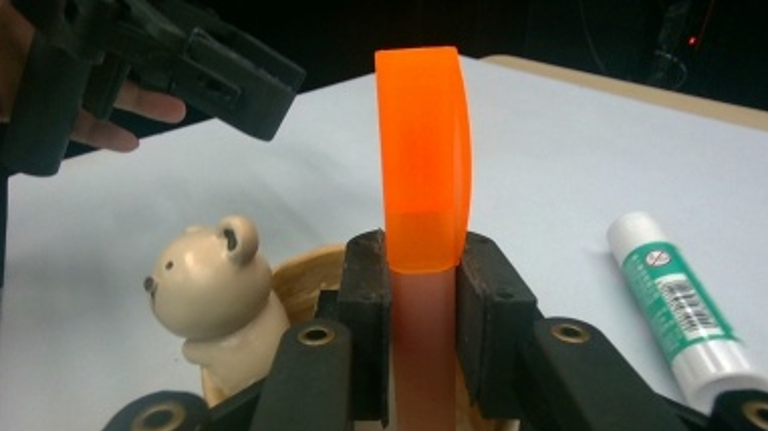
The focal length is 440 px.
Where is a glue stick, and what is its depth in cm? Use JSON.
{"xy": [712, 367], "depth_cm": 14.7}
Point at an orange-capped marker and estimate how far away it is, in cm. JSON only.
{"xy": [424, 135], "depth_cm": 7.8}
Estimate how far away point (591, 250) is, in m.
0.23
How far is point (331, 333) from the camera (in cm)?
7.1
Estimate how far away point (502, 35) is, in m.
1.35
